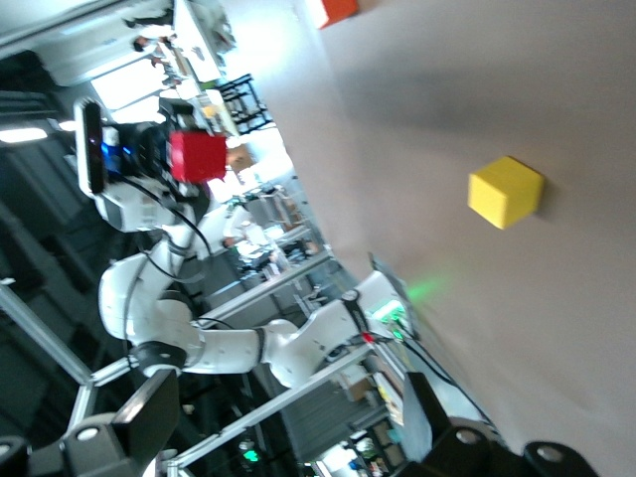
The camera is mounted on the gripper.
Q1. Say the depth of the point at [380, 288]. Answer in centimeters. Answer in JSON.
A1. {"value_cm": 104.8}

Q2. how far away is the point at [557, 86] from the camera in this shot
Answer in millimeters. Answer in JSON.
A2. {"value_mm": 316}

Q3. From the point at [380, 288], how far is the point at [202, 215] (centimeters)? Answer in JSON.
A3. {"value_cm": 61.8}

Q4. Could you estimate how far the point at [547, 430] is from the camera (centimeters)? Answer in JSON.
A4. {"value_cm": 63.8}

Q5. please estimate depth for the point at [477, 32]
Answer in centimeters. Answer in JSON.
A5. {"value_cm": 36.3}

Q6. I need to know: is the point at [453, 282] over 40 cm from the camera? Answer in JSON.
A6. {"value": true}

